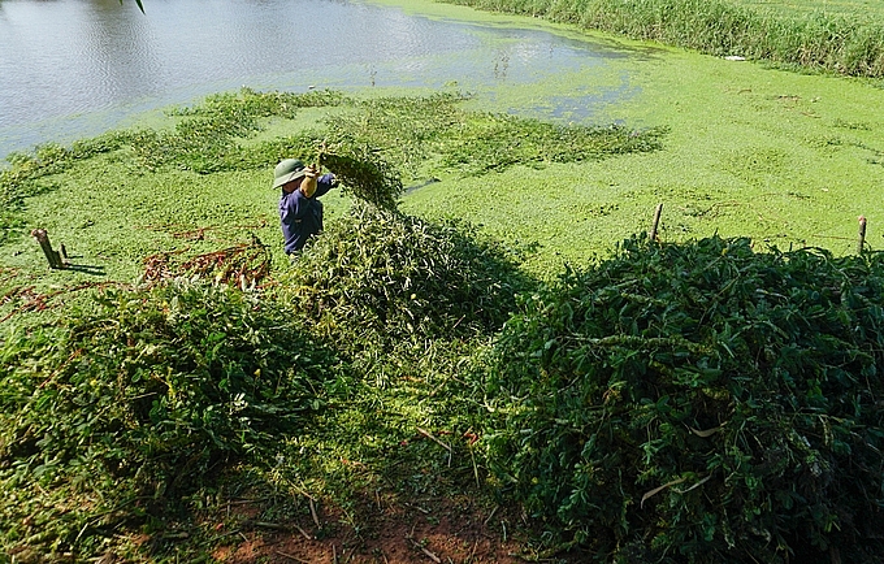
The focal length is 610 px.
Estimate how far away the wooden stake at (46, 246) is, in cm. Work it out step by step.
Opposite edges: (40, 228), (63, 268)
Real size ≈ 32.5 cm
Apparent size = √((63 − 40)² + (268 − 228)²) = 46 px
Distance = focal length × real size / apparent size = 610 × 32.5 / 46 = 431.0 cm
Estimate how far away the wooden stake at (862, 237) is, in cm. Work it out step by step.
Opposite edges: (862, 215), (861, 254)
Real size ≈ 23.5 cm
Apparent size = √((862 − 861)² + (254 − 215)²) = 39 px
Distance = focal length × real size / apparent size = 610 × 23.5 / 39 = 367.6 cm
